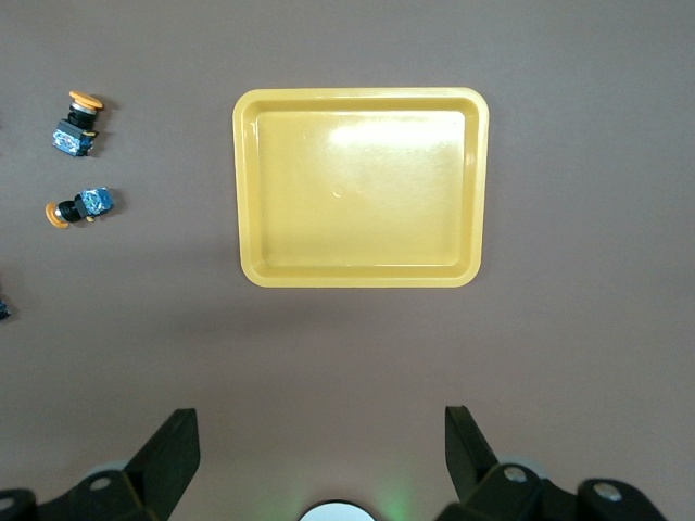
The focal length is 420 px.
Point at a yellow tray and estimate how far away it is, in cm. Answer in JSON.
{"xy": [361, 181], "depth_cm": 58.5}
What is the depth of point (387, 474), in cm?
67.9
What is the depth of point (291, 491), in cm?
69.1
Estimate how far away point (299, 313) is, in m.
0.63
